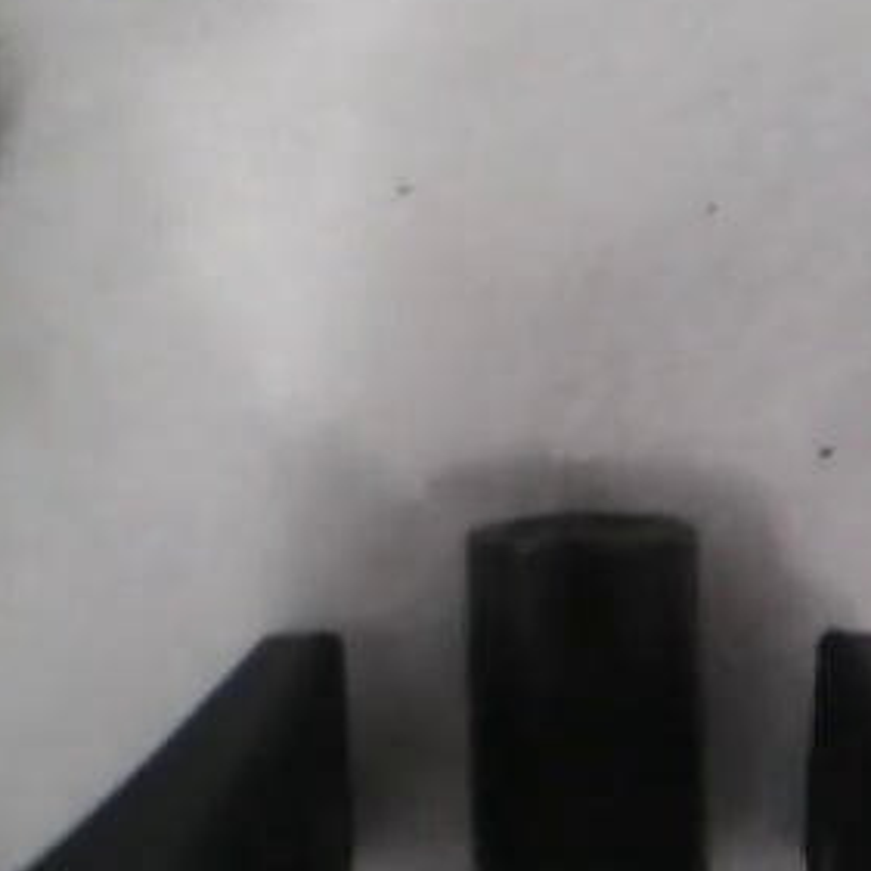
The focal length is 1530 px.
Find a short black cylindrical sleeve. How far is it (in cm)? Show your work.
Pixel: (587, 788)
Edge pixels: (472, 769), (704, 761)
Span in pixels = sqrt((704 - 472)^2 + (769 - 761)^2) = 232 px
True span ≈ 1.7 cm
Depth = focal length * true span / span in pixels = 1530 * 1.7 / 232 = 11.2 cm
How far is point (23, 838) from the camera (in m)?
0.119
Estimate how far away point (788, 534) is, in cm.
12.2
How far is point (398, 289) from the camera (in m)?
0.120
